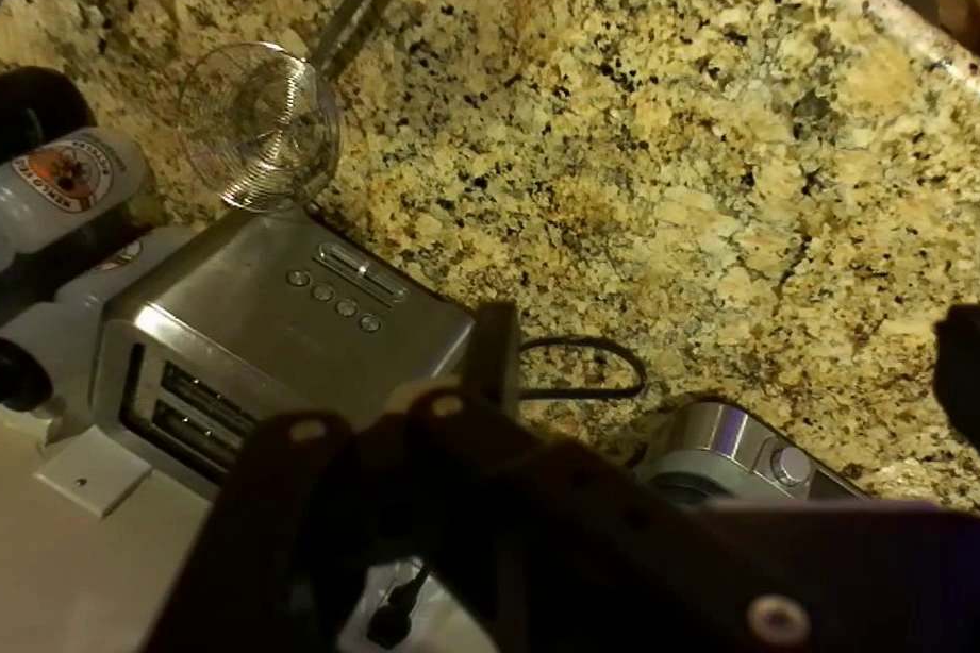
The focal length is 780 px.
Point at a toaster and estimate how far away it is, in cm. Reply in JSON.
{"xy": [271, 324], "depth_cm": 61.5}
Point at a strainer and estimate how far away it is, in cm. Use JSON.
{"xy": [258, 122], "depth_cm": 69.2}
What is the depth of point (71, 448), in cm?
70.1
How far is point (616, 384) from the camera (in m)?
0.732
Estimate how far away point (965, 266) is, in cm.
57.2
